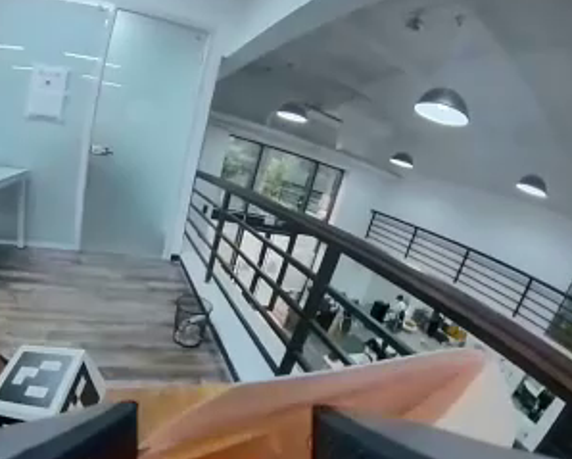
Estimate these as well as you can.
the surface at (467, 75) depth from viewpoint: 3.92 metres
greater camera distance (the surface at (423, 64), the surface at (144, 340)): the surface at (423, 64)
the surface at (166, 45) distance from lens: 2.32 metres
